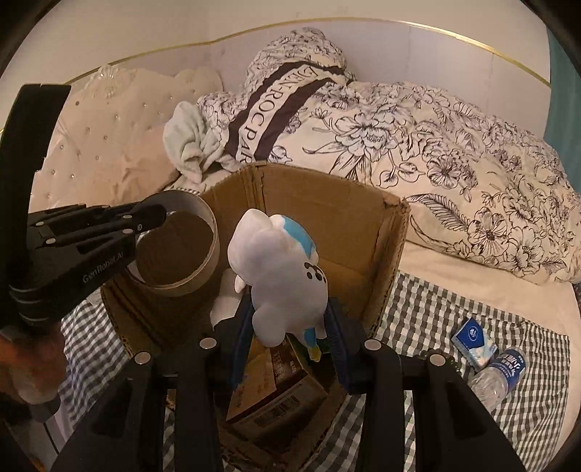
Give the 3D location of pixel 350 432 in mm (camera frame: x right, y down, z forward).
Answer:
(67, 212, 178)

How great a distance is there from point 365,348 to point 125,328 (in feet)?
0.595

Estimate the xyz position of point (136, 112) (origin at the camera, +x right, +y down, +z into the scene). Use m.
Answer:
(-0.861, -0.736, 0.871)

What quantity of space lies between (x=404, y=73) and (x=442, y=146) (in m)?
0.722

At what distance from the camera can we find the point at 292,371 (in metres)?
0.140

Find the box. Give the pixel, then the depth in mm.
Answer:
(326, 218), 301 mm

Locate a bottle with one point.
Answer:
(500, 378)

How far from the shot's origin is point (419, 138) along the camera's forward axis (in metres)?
0.333

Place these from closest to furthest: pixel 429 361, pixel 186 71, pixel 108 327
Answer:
1. pixel 429 361
2. pixel 108 327
3. pixel 186 71

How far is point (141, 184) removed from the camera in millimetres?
497

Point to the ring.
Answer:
(203, 269)

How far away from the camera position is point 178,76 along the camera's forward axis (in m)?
1.004

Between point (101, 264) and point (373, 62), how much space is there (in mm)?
1165

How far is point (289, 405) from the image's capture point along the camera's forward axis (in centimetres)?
12.5

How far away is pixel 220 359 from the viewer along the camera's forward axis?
0.234 ft

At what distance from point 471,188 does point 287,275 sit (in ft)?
1.303

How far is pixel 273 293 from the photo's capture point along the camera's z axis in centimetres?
10.2

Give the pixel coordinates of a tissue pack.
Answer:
(474, 341)

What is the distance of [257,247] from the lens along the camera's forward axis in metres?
0.103

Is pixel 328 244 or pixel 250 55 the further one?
pixel 250 55

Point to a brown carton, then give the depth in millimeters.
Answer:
(275, 384), 134 millimeters

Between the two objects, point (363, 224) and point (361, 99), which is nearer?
point (363, 224)

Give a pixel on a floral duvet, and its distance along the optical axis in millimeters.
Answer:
(435,153), 318 millimeters
